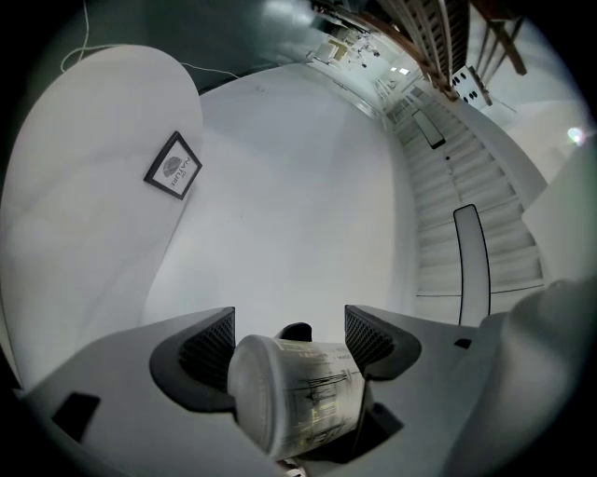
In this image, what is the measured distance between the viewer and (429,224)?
76.4 cm

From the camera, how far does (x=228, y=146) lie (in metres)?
0.416

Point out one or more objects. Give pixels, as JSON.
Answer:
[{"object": "bottle", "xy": [298, 392]}]

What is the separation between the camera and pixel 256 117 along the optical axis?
475 millimetres

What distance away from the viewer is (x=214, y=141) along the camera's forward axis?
1.309 feet
